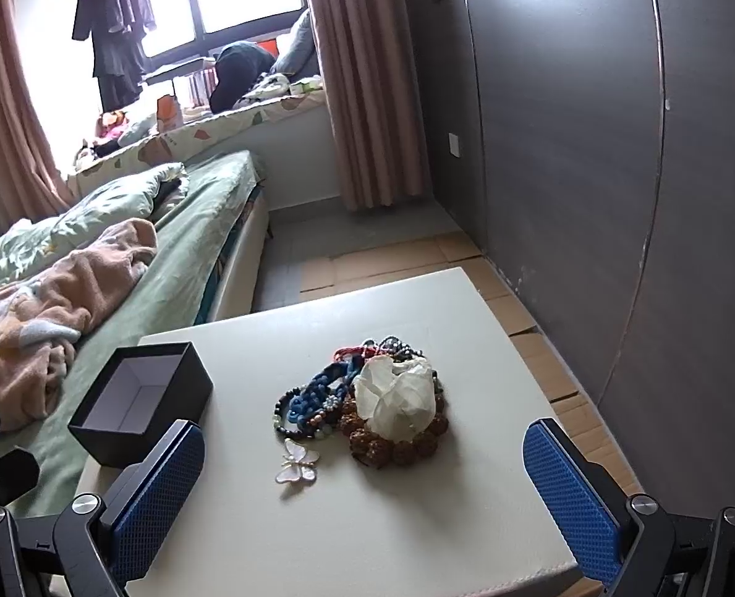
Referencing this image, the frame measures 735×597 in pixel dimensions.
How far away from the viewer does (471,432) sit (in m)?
0.272

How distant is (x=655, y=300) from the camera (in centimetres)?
50.9

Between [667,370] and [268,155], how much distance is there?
178.7 cm

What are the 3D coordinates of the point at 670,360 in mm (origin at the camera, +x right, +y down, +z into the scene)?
(507, 97, 482)

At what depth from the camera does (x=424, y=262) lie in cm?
139.2

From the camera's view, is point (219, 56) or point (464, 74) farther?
point (219, 56)

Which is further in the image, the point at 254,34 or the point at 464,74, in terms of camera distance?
the point at 254,34

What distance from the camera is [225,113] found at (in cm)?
161.5

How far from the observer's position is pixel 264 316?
0.458m

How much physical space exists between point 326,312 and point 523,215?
29.63 inches

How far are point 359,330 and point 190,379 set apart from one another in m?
0.181

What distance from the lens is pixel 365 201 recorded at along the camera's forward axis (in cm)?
177.2

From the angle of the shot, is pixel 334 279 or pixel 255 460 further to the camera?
pixel 334 279

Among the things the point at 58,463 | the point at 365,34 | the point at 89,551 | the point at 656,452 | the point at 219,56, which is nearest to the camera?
the point at 89,551

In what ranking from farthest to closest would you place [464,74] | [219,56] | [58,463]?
[219,56] → [464,74] → [58,463]

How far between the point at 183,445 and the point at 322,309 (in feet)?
1.185

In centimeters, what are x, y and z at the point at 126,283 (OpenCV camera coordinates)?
(-42.7, -3.1, 58.0)

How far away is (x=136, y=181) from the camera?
949 millimetres

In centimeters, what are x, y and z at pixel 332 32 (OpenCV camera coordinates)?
(-14.4, -113.5, 133.1)

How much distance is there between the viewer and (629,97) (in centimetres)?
44.5

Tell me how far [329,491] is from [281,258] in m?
1.449

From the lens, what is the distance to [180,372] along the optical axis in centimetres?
31.1

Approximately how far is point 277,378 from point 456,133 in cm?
127.5
